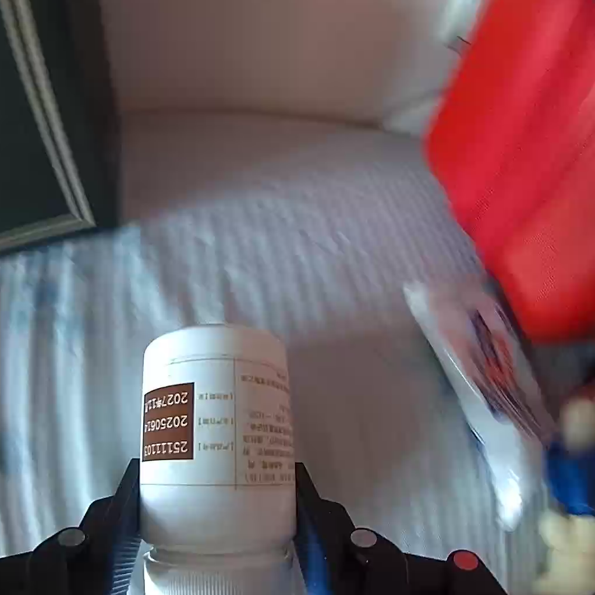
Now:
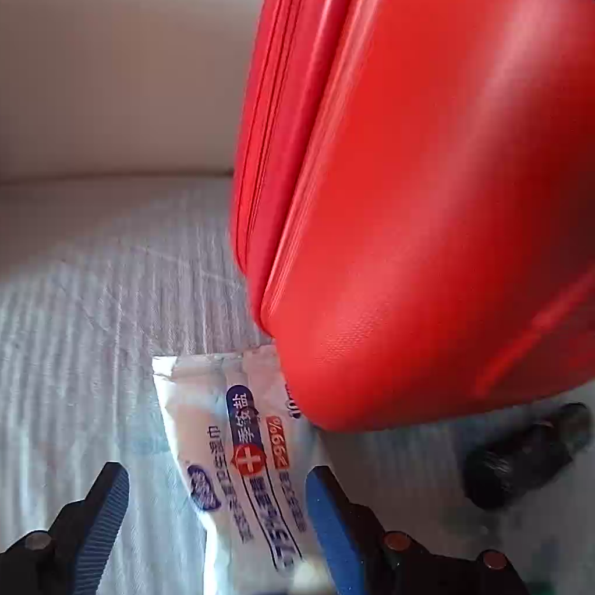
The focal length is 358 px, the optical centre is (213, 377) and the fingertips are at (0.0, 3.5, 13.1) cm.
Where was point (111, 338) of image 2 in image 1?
[349, 265]
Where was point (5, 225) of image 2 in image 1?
[154, 151]
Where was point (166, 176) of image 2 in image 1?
[315, 122]
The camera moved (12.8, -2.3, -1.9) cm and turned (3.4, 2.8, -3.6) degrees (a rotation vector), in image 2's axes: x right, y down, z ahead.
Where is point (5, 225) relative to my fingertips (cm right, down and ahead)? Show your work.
Same point in image 1: (154, 151)
Lens distortion: too large to triangulate
Depth by eye ≈ 23.4 cm
Right of the camera ≈ -16.8 cm
Down from the camera ≈ -12.3 cm
From the fingertips = (right, down, depth) − fingertips = (-16.8, -12.3, 23.4) − (0.0, 3.5, 13.1) = (-16.8, -15.8, 10.3) cm
Would closing now pinch that exact spot? no
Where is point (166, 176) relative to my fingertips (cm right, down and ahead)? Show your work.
Same point in image 1: (315, 122)
Lens distortion: too large to triangulate
Depth by eye ≈ 26.8 cm
Right of the camera ≈ -4.0 cm
Down from the camera ≈ -17.1 cm
From the fingertips = (right, down, depth) − fingertips = (-4.0, -17.1, 26.8) − (0.0, 3.5, 13.1) = (-4.0, -20.6, 13.7) cm
Would closing now pinch that exact spot? no
